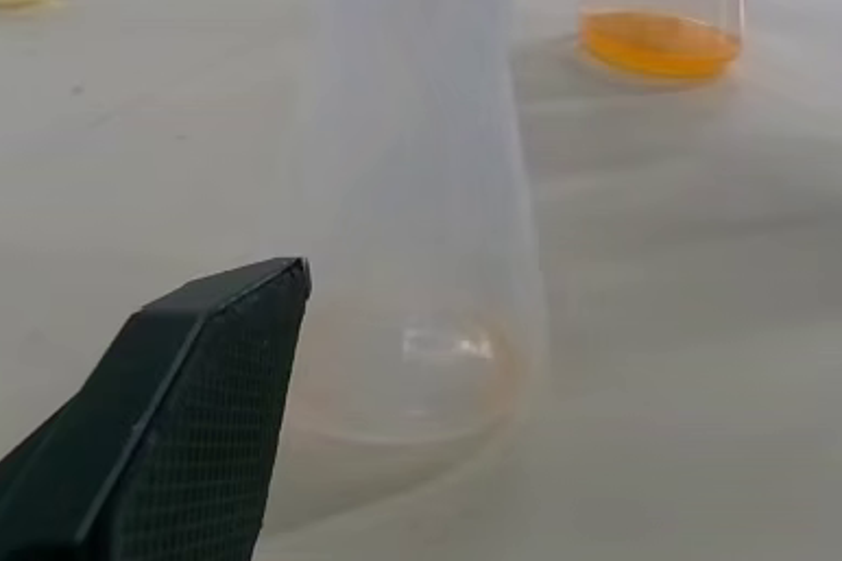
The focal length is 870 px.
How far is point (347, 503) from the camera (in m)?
0.192
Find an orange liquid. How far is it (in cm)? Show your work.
Location: (638, 40)
Edge pixels: (581, 35), (735, 54)
Span in the image = √((735 − 581)² + (54 − 35)²) = 155 px
Physical span ≈ 8.3 cm
Distance = focal length × physical span ÷ span in the image = 870 × 8.3 ÷ 155 = 46.6 cm
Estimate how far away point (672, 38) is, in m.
0.450
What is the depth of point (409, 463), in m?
0.205
